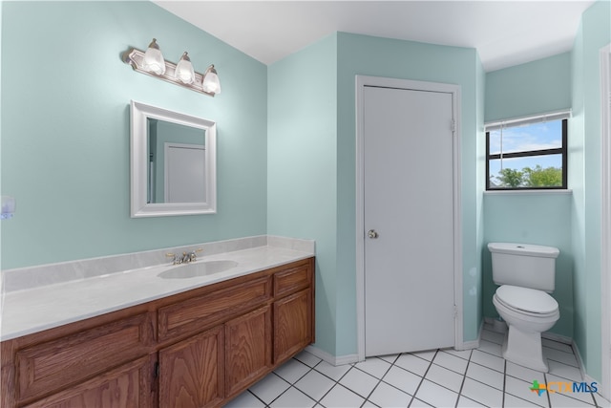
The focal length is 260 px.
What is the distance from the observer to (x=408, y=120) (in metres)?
2.03

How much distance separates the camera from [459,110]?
2.09m

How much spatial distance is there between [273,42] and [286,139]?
0.75m

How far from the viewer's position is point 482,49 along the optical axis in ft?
7.11

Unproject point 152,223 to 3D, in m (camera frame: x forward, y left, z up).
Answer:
(1.62, 0.96, -0.12)

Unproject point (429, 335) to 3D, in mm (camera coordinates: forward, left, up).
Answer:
(2066, -992, -1057)

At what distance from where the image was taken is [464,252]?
210cm

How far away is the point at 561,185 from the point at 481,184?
0.67 meters

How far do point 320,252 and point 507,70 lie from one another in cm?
251

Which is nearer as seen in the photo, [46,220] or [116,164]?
[46,220]

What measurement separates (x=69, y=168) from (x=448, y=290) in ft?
8.64

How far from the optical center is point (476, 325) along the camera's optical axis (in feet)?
7.09

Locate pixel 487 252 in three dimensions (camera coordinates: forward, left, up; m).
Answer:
(2.53, -1.79, -0.48)

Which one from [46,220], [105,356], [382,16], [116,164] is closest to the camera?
[105,356]

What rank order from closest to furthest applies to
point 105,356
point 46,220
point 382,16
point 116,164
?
point 105,356
point 46,220
point 116,164
point 382,16

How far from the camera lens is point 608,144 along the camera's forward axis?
155cm

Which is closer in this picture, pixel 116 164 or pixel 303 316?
pixel 116 164

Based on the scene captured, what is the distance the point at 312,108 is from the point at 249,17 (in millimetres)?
738

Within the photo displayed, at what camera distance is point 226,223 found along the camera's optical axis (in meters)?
2.06

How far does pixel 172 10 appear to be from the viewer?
1.69m

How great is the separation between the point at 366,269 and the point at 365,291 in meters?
0.17

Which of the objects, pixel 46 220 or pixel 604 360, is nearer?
pixel 46 220

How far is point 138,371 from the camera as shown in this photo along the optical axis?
3.60ft
